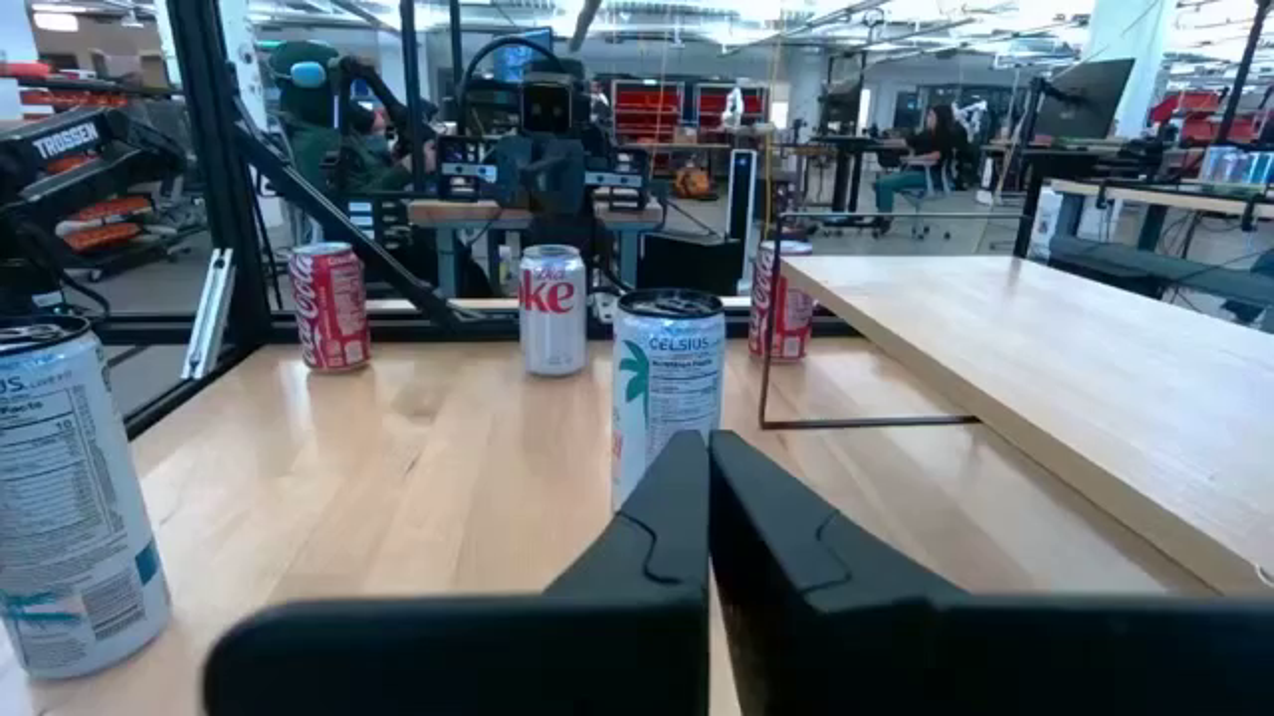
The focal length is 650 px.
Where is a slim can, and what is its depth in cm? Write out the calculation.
Pixel: (325, 267)
Edge pixels: (321, 242), (341, 370)
Apparent span = sqrt((341 - 321)**2 + (370 - 242)**2) = 130 px
Real span ~ 12.5 cm
Distance from the camera = focal length * real span / apparent span = 650 * 12.5 / 130 = 62.5 cm
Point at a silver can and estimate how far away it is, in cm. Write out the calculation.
Pixel: (550, 287)
Edge pixels: (553, 245), (553, 374)
Apparent span = 374 - 245 = 129 px
Real span ~ 12.6 cm
Distance from the camera = focal length * real span / apparent span = 650 * 12.6 / 129 = 63.5 cm
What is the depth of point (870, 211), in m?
4.233
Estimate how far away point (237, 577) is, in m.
0.359
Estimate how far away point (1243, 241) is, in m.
3.225
